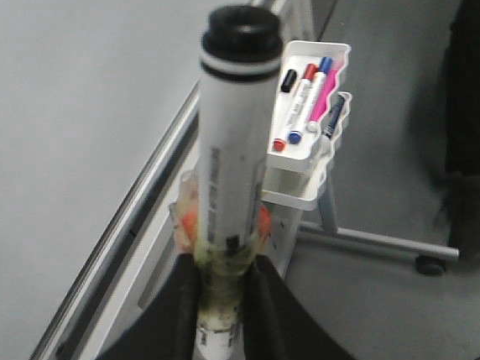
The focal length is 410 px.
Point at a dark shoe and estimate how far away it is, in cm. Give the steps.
Pixel: (471, 197)
Opposite edges: (470, 176), (470, 258)
Apparent span = 258 - 176 = 82 px
Physical span ~ 18.8 cm
Distance from the camera = focal length * physical span / apparent span = 410 * 18.8 / 82 = 94.0 cm
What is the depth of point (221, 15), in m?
0.074
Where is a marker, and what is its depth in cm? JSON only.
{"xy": [303, 88], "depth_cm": 54.0}
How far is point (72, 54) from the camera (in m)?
0.247
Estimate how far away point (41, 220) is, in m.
0.244
